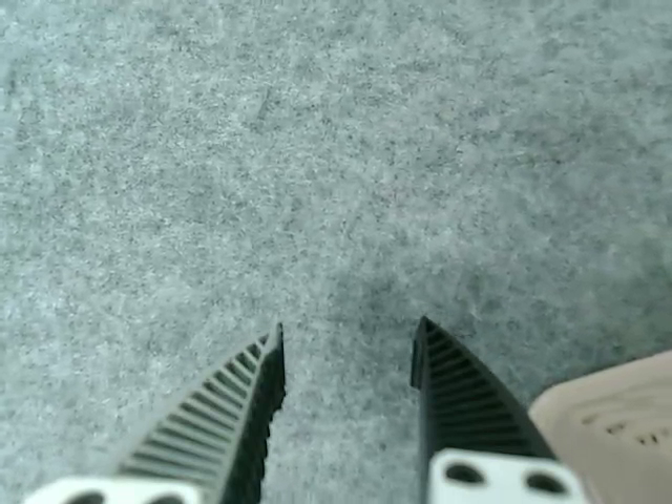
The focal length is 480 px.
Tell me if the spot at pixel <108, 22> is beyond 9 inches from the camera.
nope

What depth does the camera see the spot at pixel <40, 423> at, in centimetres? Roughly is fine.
17 centimetres

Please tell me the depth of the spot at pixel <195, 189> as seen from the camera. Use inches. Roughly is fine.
7 inches

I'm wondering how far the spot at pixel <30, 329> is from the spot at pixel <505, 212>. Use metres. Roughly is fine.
0.17 metres

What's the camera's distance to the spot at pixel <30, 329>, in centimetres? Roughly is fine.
17 centimetres

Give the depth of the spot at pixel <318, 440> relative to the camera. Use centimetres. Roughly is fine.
16 centimetres

